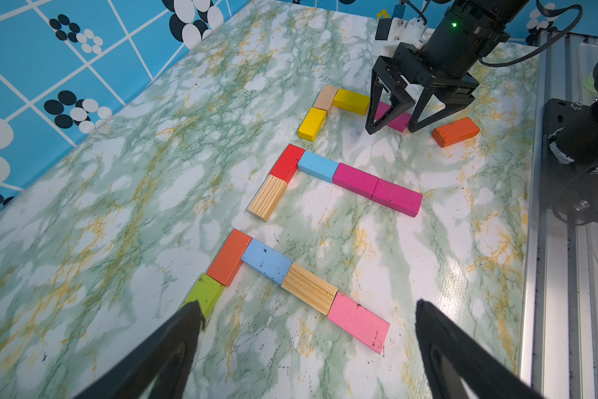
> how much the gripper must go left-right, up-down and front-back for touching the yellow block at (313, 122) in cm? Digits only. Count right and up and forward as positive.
(1.8, 0.8, 32.1)
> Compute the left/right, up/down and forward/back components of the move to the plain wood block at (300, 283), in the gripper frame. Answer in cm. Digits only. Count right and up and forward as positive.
(-0.3, -12.2, 12.2)
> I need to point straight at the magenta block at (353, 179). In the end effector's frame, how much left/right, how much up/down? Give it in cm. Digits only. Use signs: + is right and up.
(7.2, -4.7)
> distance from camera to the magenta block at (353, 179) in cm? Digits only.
31.8
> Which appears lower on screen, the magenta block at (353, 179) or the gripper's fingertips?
the gripper's fingertips
